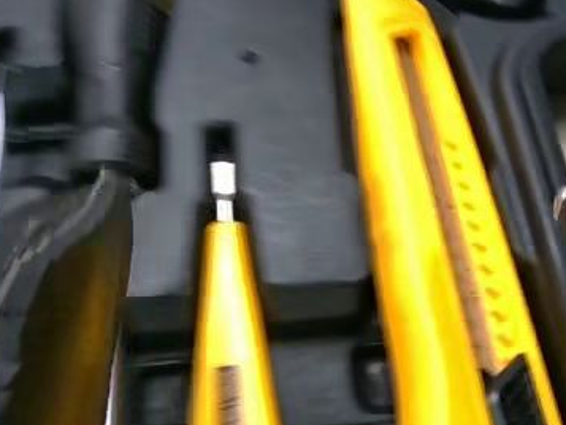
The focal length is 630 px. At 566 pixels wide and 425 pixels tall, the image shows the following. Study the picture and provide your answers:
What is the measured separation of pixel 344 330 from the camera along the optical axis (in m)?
0.129

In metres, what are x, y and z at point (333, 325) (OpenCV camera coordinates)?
(0.011, 0.024, 0.128)

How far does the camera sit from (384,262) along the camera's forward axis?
0.119 meters

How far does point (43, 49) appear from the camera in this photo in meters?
0.146

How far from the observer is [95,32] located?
0.143 m

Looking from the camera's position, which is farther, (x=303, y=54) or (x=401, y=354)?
(x=303, y=54)

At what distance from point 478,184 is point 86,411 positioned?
0.297ft

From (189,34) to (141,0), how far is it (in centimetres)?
1.4

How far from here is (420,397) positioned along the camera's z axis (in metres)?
0.104

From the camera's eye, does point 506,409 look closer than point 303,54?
Yes

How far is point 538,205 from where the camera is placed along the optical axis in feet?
0.409

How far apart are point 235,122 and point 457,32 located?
0.057 m

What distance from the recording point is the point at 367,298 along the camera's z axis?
125 millimetres

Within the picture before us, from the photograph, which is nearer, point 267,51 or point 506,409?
point 506,409

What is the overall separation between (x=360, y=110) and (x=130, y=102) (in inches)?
1.99

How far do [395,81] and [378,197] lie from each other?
2.9 centimetres

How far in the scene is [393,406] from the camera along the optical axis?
0.122 metres

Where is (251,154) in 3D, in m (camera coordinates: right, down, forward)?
(-0.007, -0.013, 0.135)

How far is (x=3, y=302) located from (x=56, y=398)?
12 mm

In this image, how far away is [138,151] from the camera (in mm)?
133

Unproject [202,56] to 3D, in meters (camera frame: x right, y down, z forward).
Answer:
(-0.019, -0.036, 0.146)
